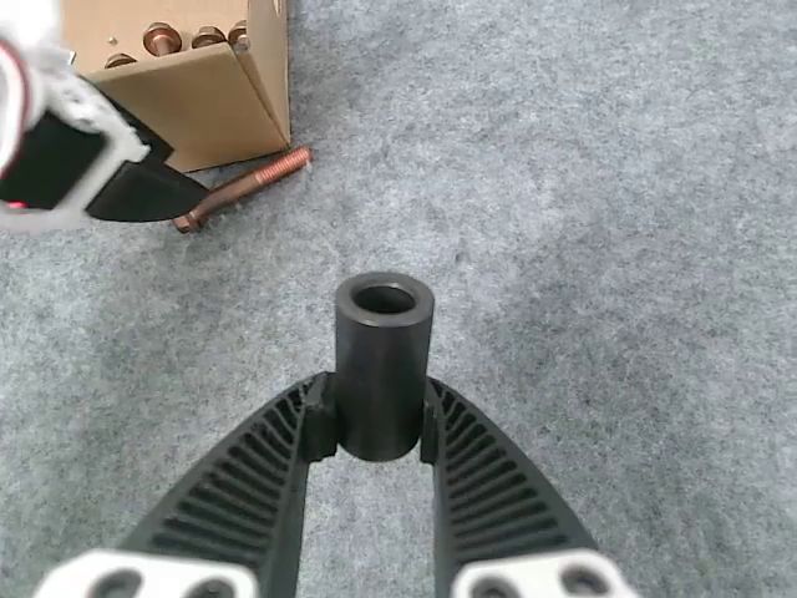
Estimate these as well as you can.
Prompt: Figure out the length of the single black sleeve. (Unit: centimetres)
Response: 4.1

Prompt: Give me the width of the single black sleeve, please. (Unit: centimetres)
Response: 1.9

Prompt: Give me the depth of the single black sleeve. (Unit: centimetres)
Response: 10.9

